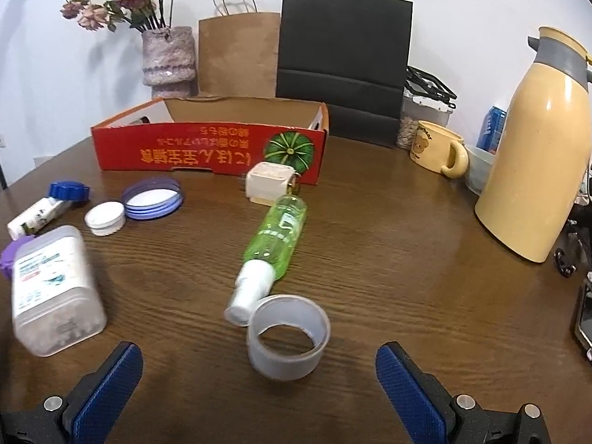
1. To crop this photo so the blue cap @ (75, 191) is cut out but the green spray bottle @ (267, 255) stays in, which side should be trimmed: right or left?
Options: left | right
left
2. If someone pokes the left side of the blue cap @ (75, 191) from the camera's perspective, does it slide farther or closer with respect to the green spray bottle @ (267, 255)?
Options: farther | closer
closer
